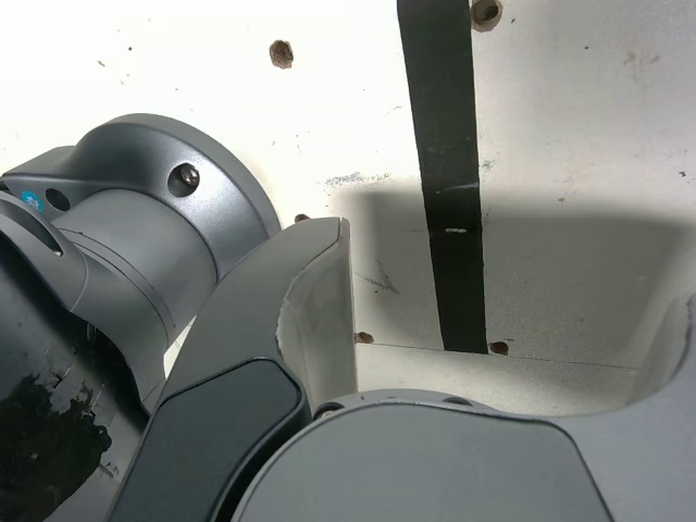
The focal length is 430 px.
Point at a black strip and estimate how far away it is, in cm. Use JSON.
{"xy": [436, 27], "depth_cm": 12.1}
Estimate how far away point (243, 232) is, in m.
0.175
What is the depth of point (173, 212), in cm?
16.7
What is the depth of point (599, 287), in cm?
15.7
